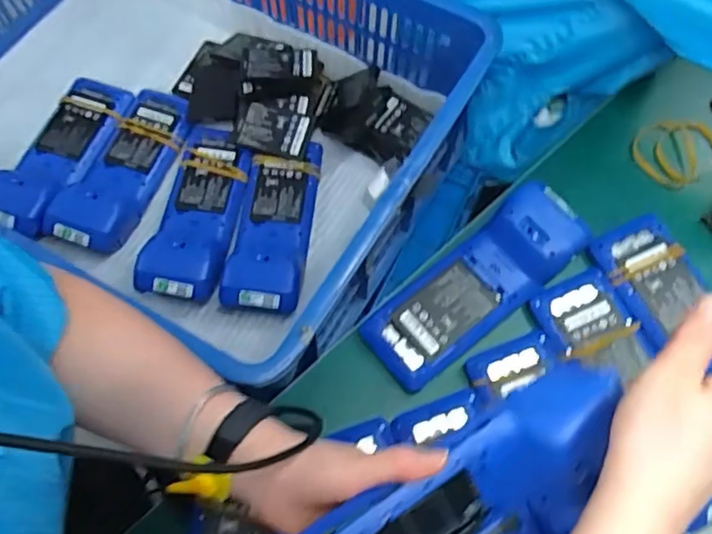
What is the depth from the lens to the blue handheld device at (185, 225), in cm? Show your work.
Edges: (221, 130), (168, 296)
Real size across the line of sight ≈ 19.2 cm
Size in the image = √((221 - 168)² + (296 - 130)²) = 174 px
Focal length ≈ 610 px
Distance = focal length × real size / size in the image = 610 × 19.2 / 174 = 67.3 cm
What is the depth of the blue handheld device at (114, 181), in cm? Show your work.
Edges: (177, 97), (70, 243)
Real size across the line of sight ≈ 20.7 cm
Size in the image = √((177 - 70)² + (243 - 97)²) = 181 px
Distance = focal length × real size / size in the image = 610 × 20.7 / 181 = 69.8 cm
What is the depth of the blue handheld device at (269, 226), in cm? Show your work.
Edges: (284, 167), (253, 309)
Real size across the line of sight ≈ 15.9 cm
Size in the image = √((284 - 253)² + (309 - 167)²) = 145 px
Distance = focal length × real size / size in the image = 610 × 15.9 / 145 = 66.9 cm
